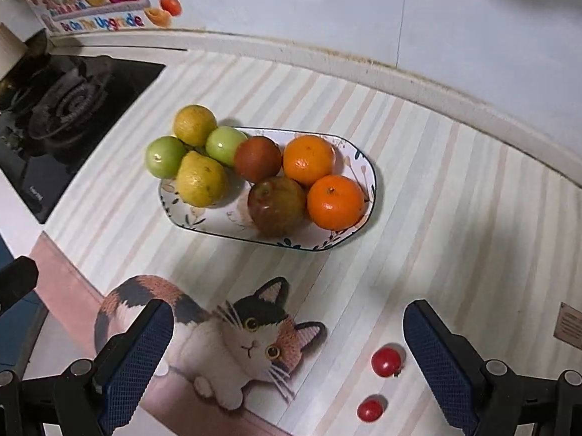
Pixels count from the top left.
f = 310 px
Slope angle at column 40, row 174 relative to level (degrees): 0°
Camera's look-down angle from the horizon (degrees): 65°
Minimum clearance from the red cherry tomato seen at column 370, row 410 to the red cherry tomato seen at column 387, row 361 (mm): 24 mm
